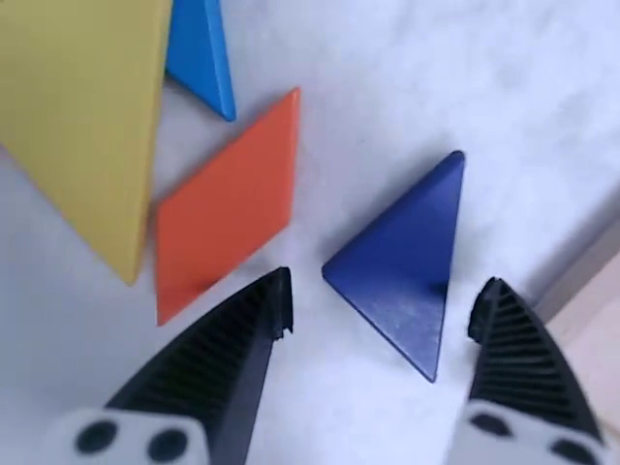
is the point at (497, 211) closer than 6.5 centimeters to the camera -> No
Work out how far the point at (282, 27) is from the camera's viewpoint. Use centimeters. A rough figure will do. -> Around 11 centimeters
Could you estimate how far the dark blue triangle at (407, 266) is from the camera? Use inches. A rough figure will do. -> Around 5 inches
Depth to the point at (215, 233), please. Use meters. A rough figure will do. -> Around 0.12 meters
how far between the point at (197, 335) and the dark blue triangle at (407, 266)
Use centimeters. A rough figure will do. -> Around 6 centimeters
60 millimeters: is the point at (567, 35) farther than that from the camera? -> Yes
